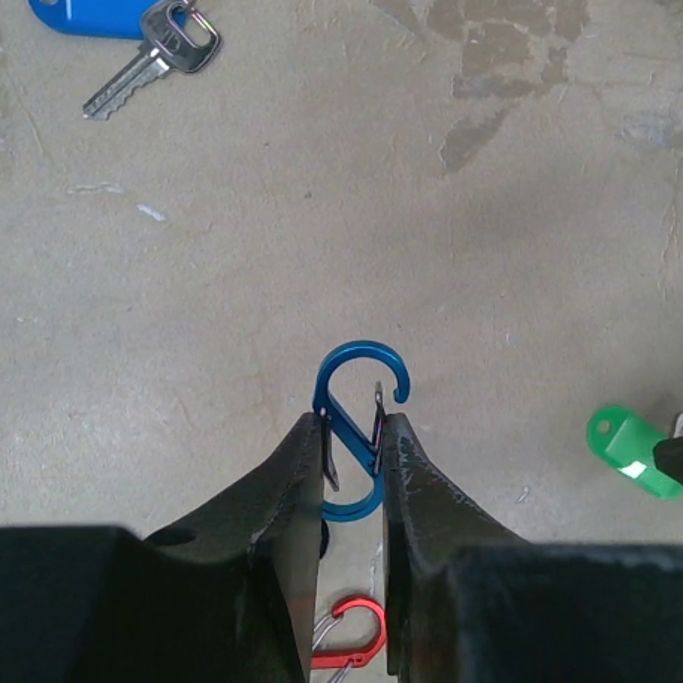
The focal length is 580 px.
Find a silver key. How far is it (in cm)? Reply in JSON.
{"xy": [166, 51], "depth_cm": 19.6}
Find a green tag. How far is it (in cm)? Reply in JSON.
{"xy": [622, 440], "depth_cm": 22.4}
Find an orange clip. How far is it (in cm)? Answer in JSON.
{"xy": [348, 656], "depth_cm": 19.9}
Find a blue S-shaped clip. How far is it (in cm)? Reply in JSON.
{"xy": [345, 429], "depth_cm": 14.1}
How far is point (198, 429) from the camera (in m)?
0.20
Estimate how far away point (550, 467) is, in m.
0.22
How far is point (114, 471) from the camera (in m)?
0.19
